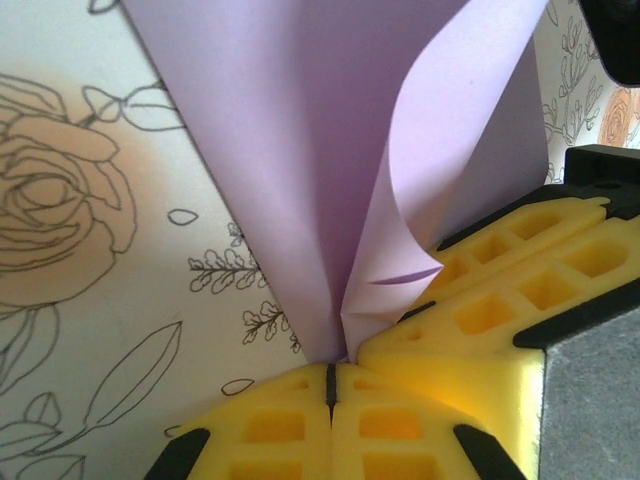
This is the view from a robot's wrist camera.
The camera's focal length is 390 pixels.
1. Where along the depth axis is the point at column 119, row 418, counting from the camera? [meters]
0.064 m
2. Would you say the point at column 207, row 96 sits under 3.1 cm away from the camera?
no
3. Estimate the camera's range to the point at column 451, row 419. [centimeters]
6.4 cm
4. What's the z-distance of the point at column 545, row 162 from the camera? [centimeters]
12.4 cm
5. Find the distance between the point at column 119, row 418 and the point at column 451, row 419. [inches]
2.2 in
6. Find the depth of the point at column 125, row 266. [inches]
2.3 in
